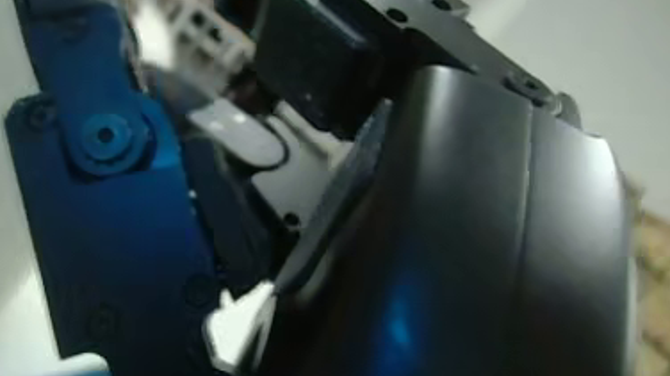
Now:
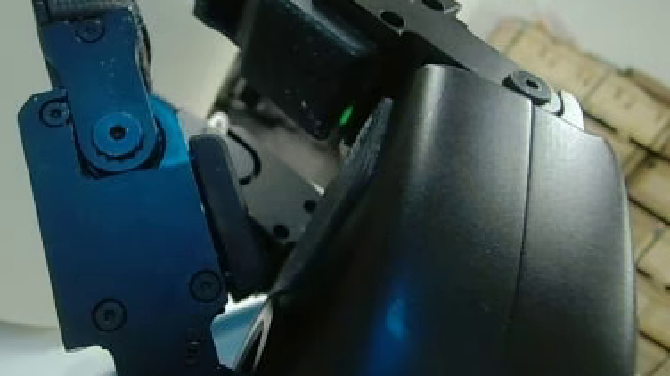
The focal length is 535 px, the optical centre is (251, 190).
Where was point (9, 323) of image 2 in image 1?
out of view
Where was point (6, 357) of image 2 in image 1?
out of view
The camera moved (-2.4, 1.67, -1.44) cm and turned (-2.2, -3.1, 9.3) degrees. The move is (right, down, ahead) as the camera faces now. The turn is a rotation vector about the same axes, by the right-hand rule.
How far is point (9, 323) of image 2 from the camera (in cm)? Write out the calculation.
In image 1: out of view, so can't triangulate
Estimated depth ~ 23.9 cm
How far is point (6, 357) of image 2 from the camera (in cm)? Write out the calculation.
In image 1: out of view, so can't triangulate
Estimated depth ~ 22.5 cm
